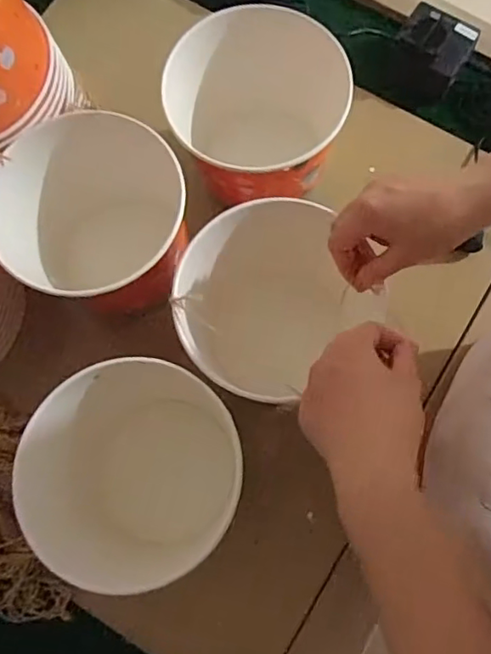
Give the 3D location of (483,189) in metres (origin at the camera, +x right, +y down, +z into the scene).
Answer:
(0.155, -0.090, 0.362)

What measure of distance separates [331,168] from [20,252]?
0.322 m

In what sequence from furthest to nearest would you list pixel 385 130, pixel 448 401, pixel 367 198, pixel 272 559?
pixel 385 130 > pixel 272 559 > pixel 448 401 > pixel 367 198

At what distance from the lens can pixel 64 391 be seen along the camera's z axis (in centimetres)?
44.0

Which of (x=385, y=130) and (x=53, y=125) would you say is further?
(x=385, y=130)

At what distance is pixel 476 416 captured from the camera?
0.395 m

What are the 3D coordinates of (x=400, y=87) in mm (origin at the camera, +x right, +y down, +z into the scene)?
(171, -263, 615)

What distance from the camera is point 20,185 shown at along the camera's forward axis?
1.606 ft

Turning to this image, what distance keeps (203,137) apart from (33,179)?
6.72 inches

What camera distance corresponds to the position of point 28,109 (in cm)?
48.2

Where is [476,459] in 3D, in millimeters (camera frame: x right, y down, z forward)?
(155, 89, 373)

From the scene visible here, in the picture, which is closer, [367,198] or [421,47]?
[367,198]

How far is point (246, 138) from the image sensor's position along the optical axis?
58.8 centimetres

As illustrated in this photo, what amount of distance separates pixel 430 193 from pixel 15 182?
334mm

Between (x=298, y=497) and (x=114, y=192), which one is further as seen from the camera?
(x=114, y=192)

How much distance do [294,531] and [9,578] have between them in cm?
25.4

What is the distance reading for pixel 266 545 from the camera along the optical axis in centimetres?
54.4

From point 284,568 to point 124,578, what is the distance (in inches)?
7.43

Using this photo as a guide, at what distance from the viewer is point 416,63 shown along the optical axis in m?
0.598

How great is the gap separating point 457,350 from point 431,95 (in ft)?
0.933

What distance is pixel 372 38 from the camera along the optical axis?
596mm

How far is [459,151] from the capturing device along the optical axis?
605 mm

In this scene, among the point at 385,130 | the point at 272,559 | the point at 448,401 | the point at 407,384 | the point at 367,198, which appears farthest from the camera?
the point at 385,130
